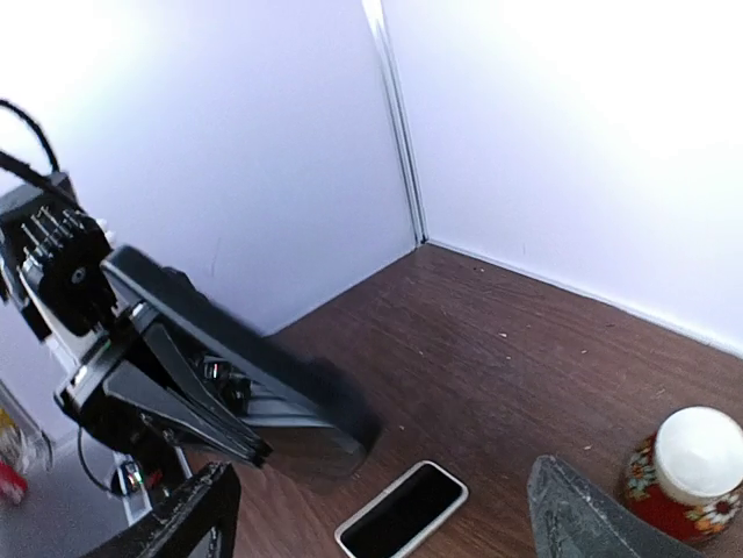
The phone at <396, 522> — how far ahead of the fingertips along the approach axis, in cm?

17.9 centimeters.

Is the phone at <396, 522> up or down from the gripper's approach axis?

Down.

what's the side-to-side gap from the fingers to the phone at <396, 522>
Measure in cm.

Right by 1.9 centimeters.

